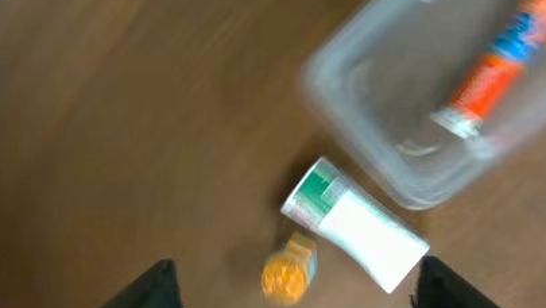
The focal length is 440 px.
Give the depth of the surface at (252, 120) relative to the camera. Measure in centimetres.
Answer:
Its depth is about 42.7 cm.
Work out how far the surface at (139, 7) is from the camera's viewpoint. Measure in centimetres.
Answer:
It's roughly 44.6 cm from the lens.
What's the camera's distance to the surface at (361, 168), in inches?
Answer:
15.8 in from the camera.
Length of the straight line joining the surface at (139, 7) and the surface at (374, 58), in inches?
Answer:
roughly 9.6 in
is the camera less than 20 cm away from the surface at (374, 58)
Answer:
nope
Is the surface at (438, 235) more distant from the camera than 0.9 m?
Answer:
nope
